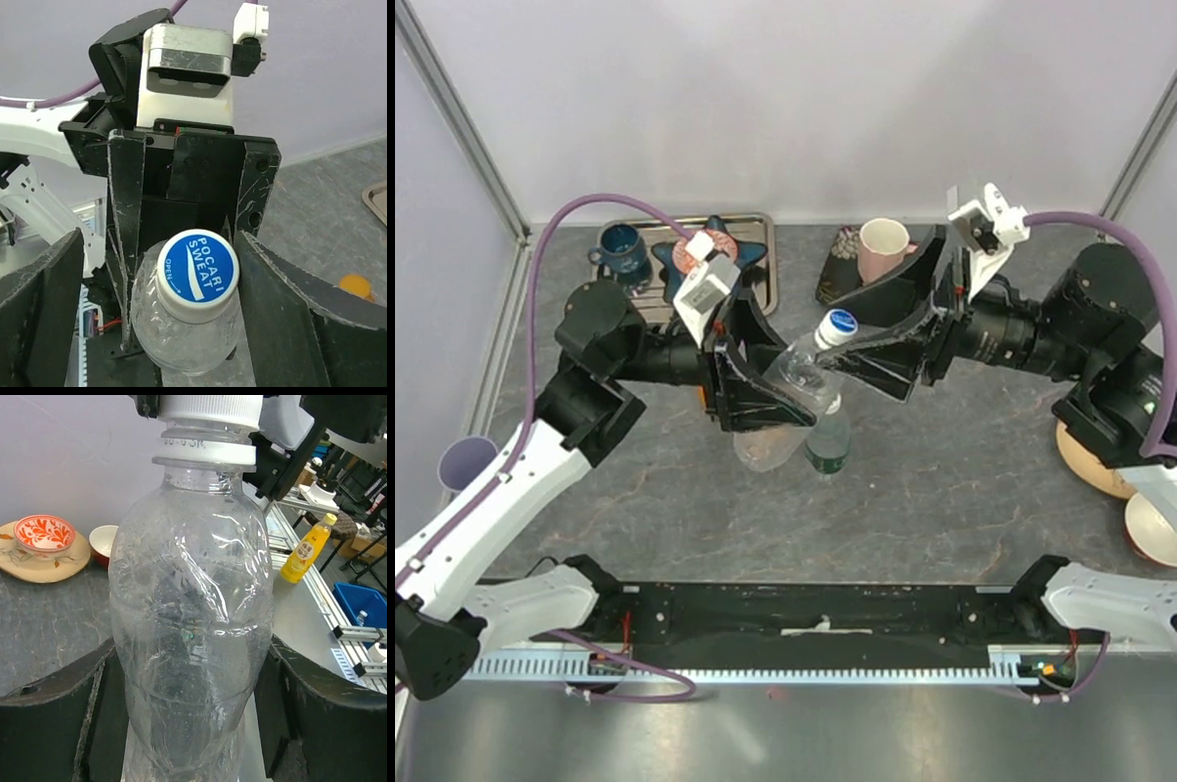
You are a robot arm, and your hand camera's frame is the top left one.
[request] How far left or right of the fingertips is the blue-and-white bottle cap located at <197, 267>?
[reply] 1.3 centimetres right
